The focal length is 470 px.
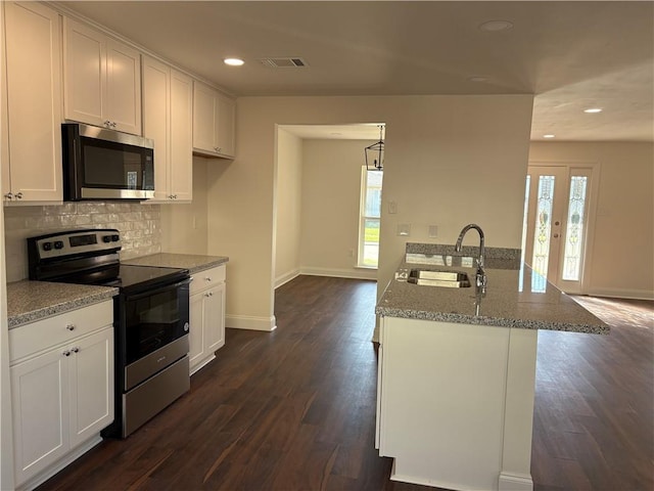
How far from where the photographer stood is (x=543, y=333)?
199 inches

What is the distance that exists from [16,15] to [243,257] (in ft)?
9.69

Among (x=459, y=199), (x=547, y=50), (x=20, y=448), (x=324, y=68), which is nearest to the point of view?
(x=20, y=448)

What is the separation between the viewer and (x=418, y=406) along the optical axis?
7.60ft

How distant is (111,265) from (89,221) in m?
0.33

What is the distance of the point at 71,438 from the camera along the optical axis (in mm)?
2312

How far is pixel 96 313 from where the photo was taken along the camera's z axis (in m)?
2.43

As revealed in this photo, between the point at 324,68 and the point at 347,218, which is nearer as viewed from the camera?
the point at 324,68

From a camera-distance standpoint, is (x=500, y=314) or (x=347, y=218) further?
(x=347, y=218)

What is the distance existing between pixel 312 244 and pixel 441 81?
4.84 meters

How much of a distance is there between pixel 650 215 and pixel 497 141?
14.3 feet

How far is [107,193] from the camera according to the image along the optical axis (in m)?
2.78

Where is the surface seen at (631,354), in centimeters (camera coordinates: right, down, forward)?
(289, 103, 451)

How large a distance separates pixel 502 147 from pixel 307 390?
2.67 m

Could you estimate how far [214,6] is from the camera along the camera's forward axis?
7.88ft

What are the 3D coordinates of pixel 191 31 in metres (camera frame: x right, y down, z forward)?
(-0.79, -1.25, 2.77)

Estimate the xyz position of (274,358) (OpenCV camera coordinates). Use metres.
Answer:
(-0.45, 0.96, 4.05)

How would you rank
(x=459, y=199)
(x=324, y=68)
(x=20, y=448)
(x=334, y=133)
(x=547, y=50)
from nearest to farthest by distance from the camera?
(x=20, y=448), (x=547, y=50), (x=324, y=68), (x=459, y=199), (x=334, y=133)

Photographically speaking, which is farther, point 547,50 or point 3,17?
point 547,50

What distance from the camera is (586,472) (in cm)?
251

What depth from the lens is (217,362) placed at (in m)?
3.92

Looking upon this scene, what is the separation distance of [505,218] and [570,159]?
3.72 meters

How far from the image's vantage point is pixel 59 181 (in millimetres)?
2484
